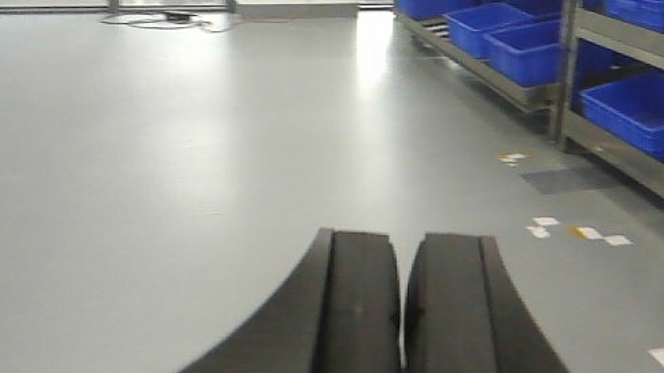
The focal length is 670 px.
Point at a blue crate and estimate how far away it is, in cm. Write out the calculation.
Pixel: (491, 12)
Endpoints: (450, 40), (534, 20)
Size in pixels = √((534 − 450)² + (40 − 20)²) = 86 px
Actual size ≈ 43.5 cm
Depth = focal length × actual size / size in pixels = 670 × 43.5 / 86 = 338.9 cm
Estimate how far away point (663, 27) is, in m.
2.016
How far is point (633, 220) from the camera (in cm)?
207.5
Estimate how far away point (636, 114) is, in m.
2.440
